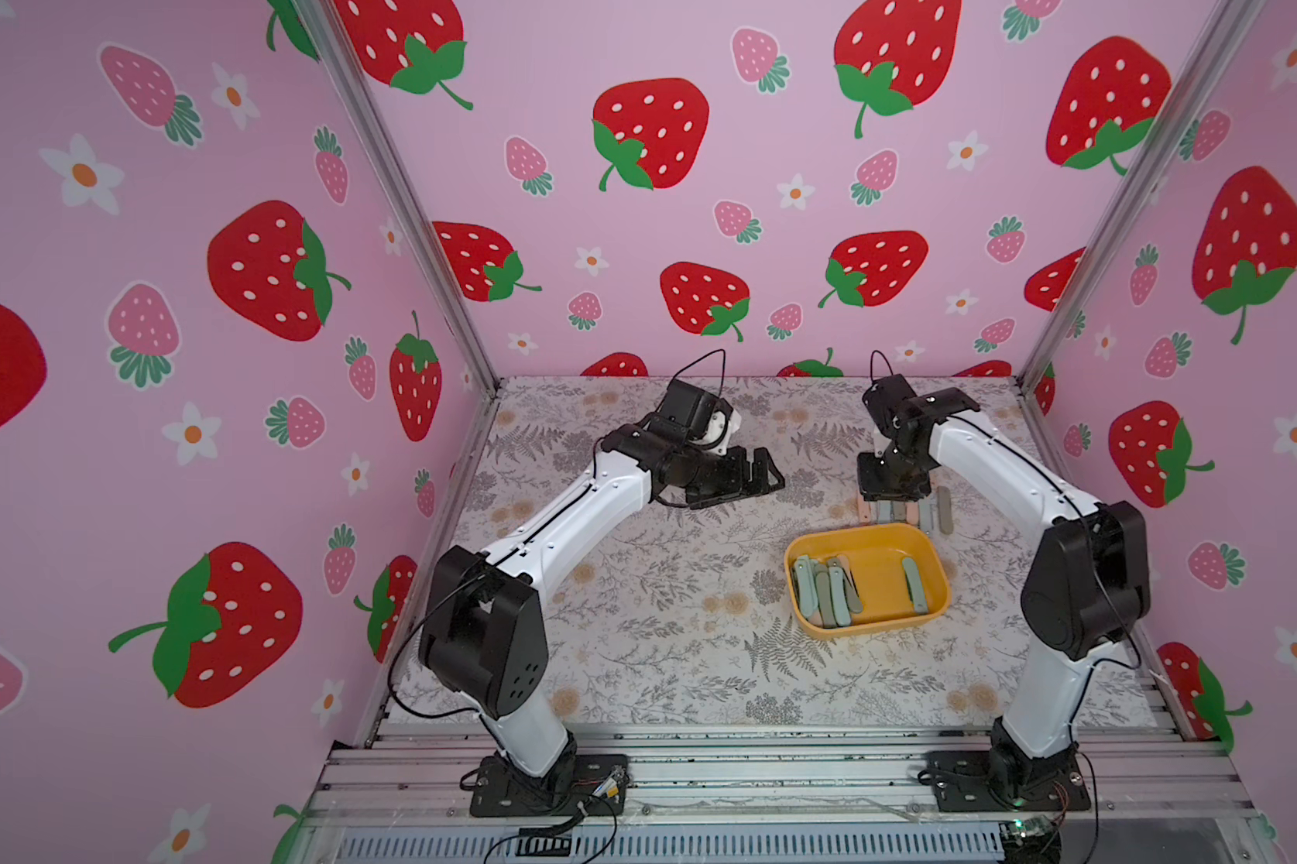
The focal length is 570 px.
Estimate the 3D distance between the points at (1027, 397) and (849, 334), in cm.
44.6
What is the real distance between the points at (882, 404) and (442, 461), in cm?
86.4
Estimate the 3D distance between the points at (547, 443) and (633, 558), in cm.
32.6
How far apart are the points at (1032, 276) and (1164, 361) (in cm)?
29.4
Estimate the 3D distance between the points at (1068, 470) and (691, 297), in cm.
83.3
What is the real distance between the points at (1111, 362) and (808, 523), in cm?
61.8
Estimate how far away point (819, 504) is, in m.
1.04
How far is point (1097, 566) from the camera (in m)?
0.54
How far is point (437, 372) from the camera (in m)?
1.08
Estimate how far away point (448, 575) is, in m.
0.46
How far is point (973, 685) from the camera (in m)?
0.84
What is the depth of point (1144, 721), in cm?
81.0
